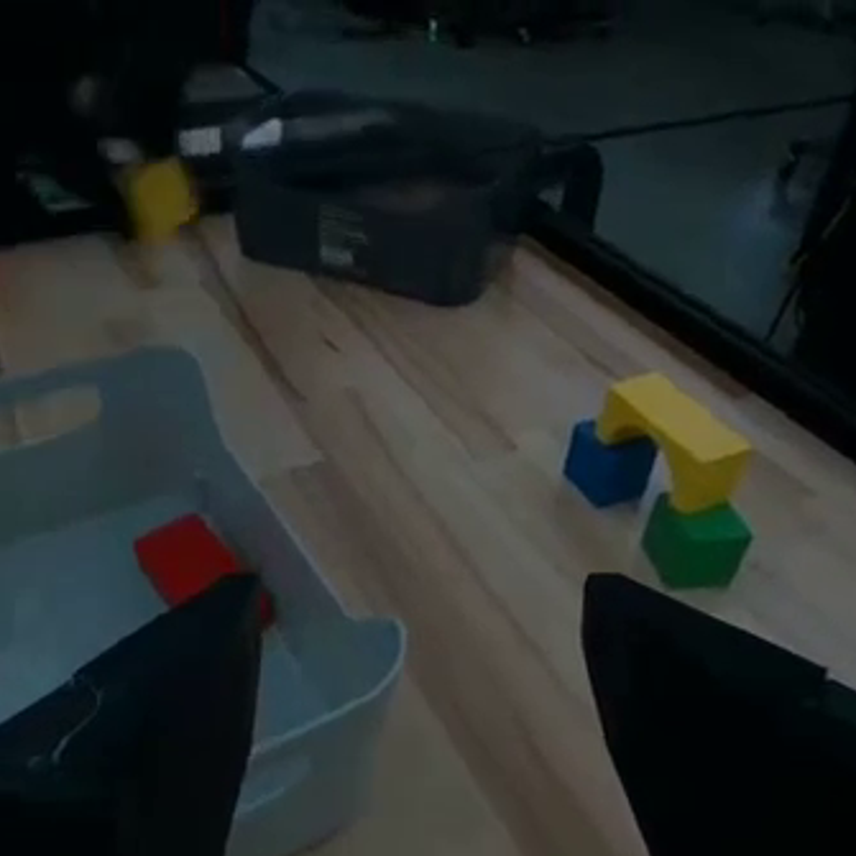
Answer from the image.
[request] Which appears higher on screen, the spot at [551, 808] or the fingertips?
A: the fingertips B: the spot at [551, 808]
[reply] A
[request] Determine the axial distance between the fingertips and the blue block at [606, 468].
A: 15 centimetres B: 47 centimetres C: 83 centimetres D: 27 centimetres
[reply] D
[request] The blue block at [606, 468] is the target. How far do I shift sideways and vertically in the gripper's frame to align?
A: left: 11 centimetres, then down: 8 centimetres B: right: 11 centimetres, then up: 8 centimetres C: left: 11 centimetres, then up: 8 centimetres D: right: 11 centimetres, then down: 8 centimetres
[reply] D
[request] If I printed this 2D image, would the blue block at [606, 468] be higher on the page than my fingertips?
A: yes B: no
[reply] A
